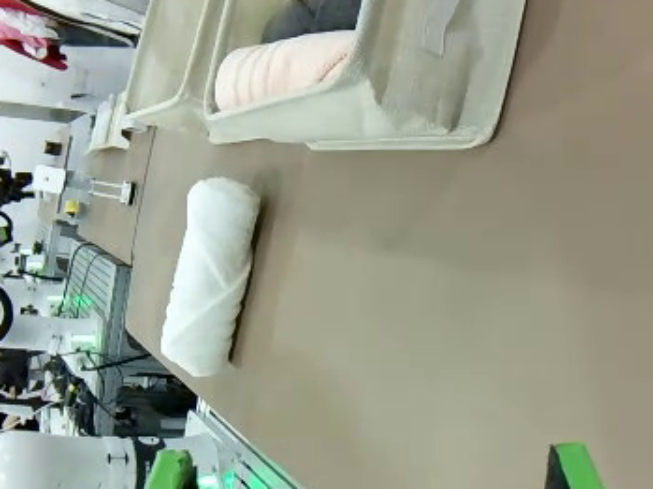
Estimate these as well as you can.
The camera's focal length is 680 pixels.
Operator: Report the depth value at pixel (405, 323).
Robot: 50.6 cm
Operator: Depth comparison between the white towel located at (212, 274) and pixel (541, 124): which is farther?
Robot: the white towel located at (212, 274)
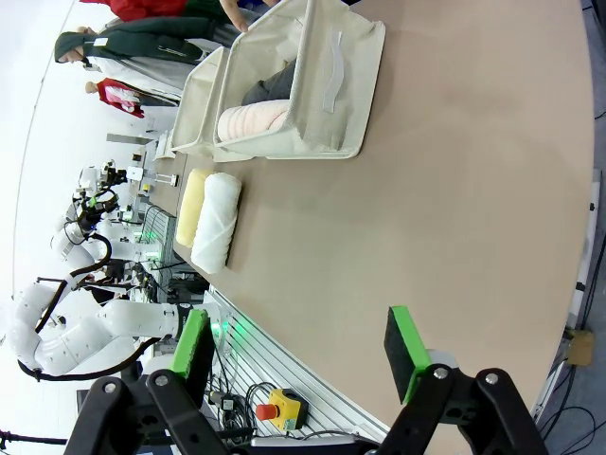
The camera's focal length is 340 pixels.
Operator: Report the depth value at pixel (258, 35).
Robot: 54.7 cm
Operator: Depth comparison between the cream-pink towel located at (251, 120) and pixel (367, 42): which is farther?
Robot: the cream-pink towel located at (251, 120)
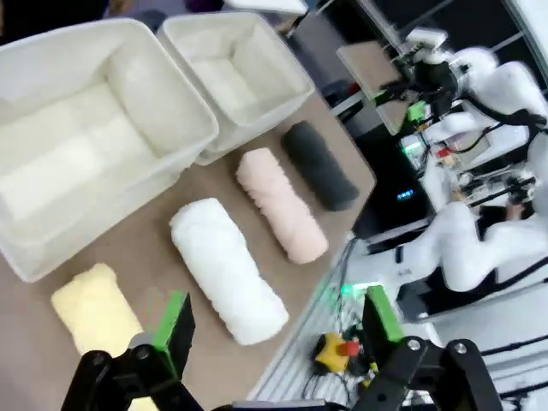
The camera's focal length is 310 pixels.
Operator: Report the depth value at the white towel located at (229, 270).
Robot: 38.5 cm
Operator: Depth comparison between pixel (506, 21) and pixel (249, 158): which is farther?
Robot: pixel (506, 21)
